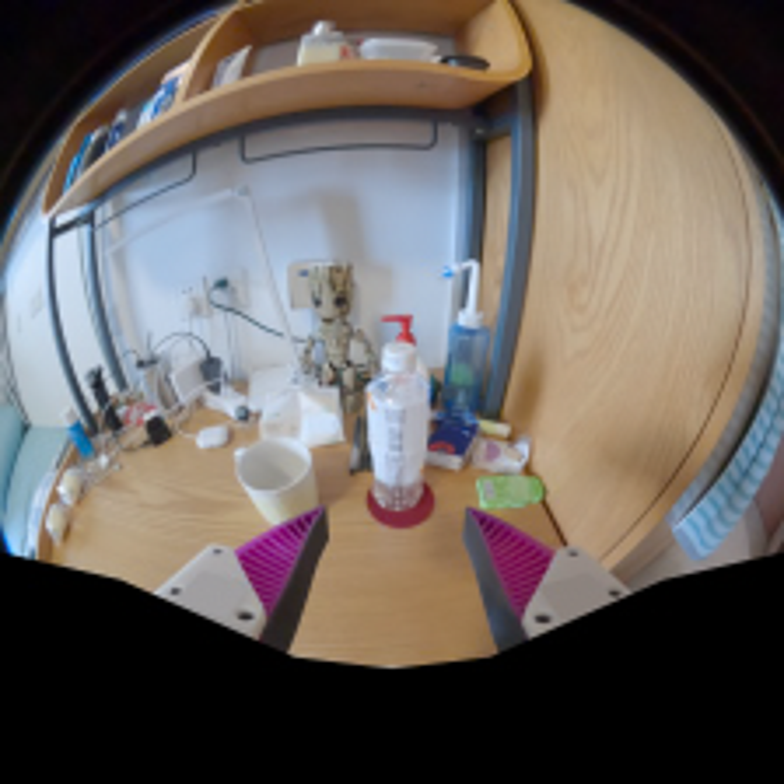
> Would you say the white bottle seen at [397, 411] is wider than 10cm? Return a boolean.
False
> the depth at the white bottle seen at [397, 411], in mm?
Approx. 262mm.
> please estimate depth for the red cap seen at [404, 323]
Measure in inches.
Approx. 14.6in.
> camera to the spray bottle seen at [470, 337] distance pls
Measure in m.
Approx. 0.431m.
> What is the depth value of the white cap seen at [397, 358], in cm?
Approx. 25.9cm.
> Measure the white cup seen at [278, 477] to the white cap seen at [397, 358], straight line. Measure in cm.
Approx. 23.5cm.
